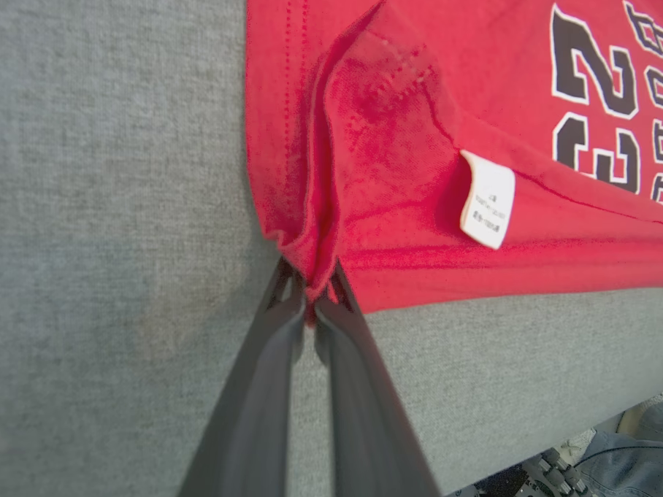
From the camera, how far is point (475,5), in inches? 5.5 in
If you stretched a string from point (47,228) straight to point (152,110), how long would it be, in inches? 1.5 in
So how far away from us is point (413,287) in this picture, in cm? 13.6 cm
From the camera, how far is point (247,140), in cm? 10.0 cm
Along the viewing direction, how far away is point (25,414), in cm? 8.0 cm
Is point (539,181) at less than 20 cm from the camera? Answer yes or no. Yes
